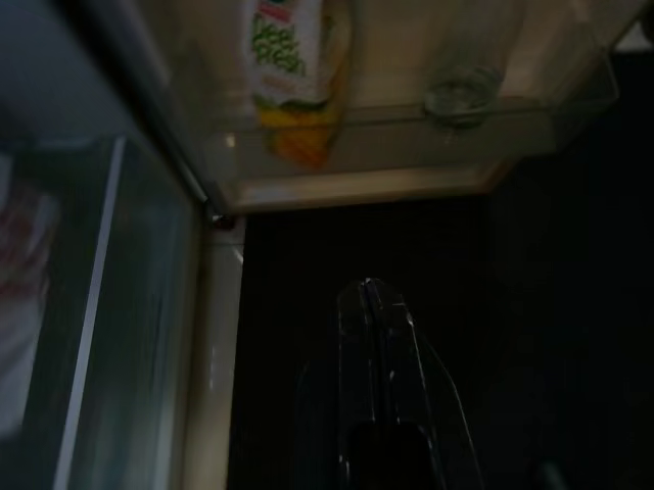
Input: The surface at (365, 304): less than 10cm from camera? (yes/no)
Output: yes
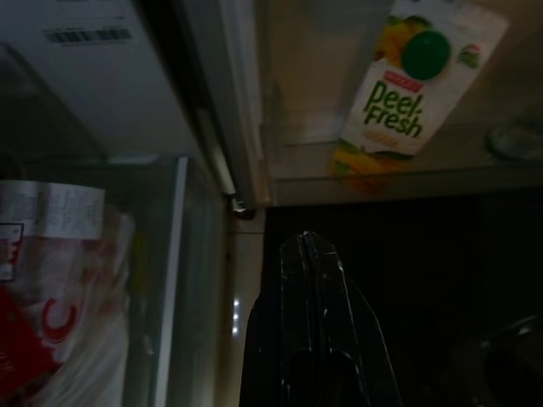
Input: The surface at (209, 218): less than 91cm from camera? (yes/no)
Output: yes
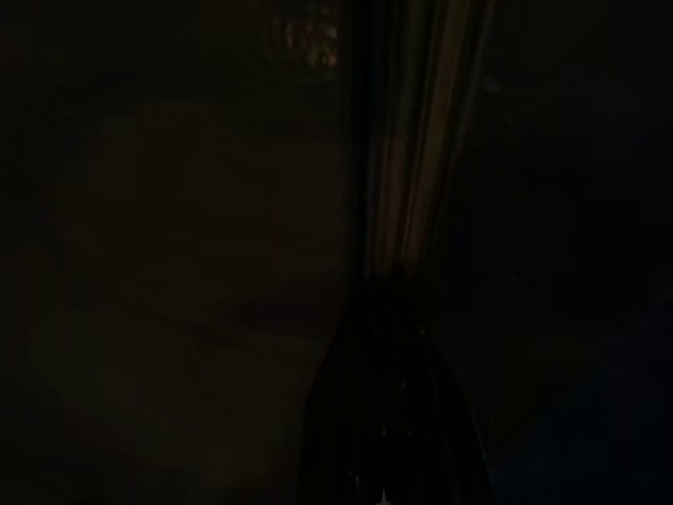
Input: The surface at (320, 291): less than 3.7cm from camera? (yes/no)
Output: no
